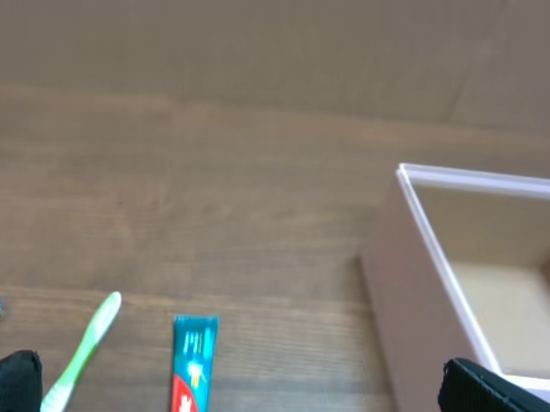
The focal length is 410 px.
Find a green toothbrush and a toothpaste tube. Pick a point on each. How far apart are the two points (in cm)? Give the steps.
Green toothbrush: at (54, 403), depth ≈ 25.3 cm
Toothpaste tube: at (196, 328), depth ≈ 30.8 cm
Gap in the image plane ≈ 8.9 cm
Depth gap = 30.8 - 25.3 = 5.5 cm
Distance = √(gap in the image plane² + depth gap²) = √(8.9² + 5.5²) = 10.5 cm
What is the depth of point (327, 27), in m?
0.545
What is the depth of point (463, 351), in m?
0.218
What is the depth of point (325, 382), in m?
0.292
